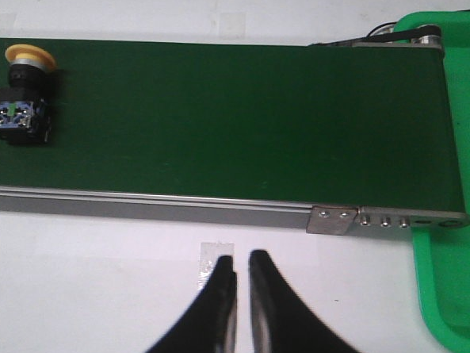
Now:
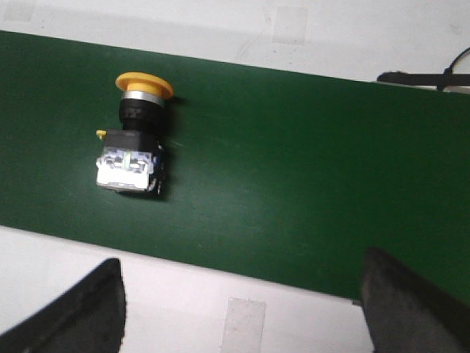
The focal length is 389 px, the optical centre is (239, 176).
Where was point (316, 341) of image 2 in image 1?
[280, 267]
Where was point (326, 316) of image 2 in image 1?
[286, 246]
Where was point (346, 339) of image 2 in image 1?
[305, 262]
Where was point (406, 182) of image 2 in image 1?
[330, 113]
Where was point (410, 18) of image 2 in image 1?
[327, 12]
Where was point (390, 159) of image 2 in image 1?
[316, 98]
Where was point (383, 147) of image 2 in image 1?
[309, 91]
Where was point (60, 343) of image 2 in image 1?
on the gripper
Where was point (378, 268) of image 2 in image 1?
on the gripper
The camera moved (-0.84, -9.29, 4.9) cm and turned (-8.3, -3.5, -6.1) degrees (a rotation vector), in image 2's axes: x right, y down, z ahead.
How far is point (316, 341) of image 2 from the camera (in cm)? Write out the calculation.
In image 1: (280, 267)
Lens distortion: small
Corrected for the turn = (280, 267) rotated by (8.3, 3.5, 6.1) degrees = (296, 215)
Shift in y = 215 - 341 = -126 px
Pixels from centre = 215 - 176 = 39 px
Depth = (focal length × move down - pixels from centre × move ahead) / shift = (389 × (-9.29) - 39 × 4.9) / (-126) = (-3613.81 - 191.1) / (-126) = -3804.91 / (-126) = 30.2 cm
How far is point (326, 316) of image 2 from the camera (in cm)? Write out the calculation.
In image 1: (286, 246)
Lens distortion: small
Corrected for the turn = (286, 246) rotated by (8.3, 3.5, 6.1) degrees = (305, 195)
Shift in y = 195 - 316 = -121 px
Pixels from centre = 195 - 176 = 19 px
Depth = (focal length × move down - pixels from centre × move ahead) / shift = (389 × (-9.29) - 19 × 4.9) / (-121) = (-3613.81 - 93.1) / (-121) = -3706.91 / (-121) = 30.6 cm
